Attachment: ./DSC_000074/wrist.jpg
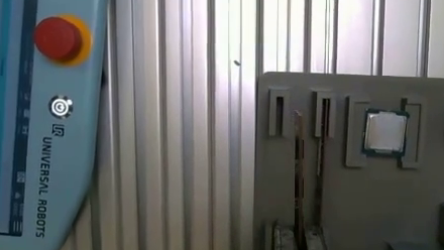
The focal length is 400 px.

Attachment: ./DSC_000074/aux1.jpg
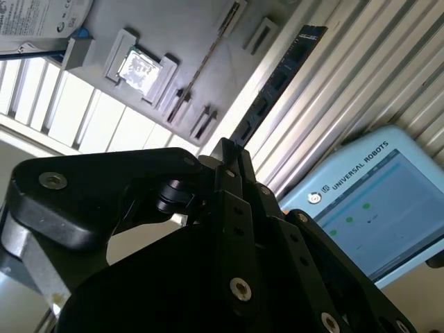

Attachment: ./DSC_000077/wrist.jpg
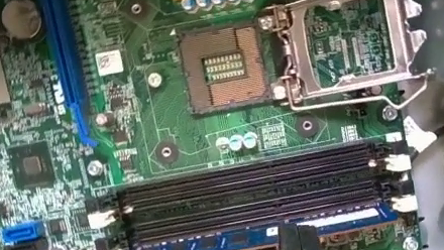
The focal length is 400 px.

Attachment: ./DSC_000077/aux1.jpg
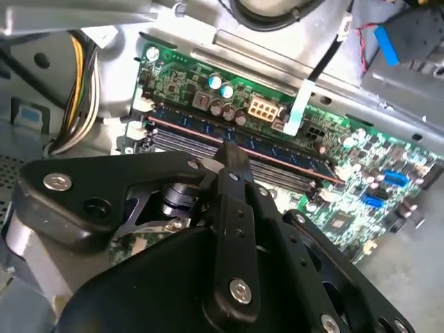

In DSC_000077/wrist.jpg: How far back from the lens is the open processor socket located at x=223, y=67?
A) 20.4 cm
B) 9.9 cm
A)
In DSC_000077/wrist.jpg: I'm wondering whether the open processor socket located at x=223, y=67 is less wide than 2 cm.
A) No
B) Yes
A)
